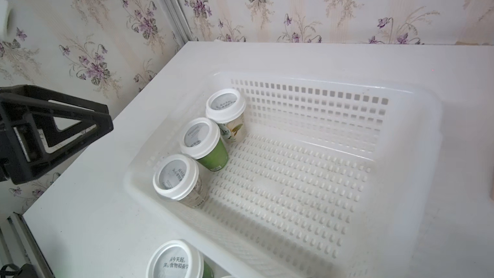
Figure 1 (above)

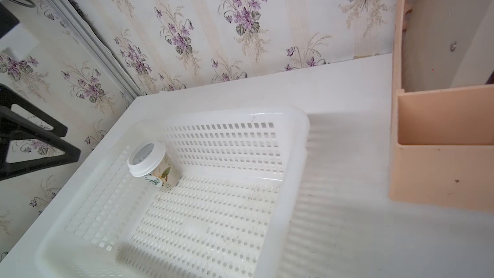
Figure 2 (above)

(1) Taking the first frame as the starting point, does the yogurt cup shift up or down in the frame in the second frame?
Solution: down
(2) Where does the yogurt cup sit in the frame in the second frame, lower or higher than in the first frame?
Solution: lower
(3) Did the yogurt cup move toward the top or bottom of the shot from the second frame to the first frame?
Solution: top
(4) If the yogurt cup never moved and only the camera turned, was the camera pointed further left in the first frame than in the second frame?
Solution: yes
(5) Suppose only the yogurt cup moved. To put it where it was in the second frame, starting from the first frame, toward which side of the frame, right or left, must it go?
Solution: left
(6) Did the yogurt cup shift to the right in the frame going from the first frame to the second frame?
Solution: no
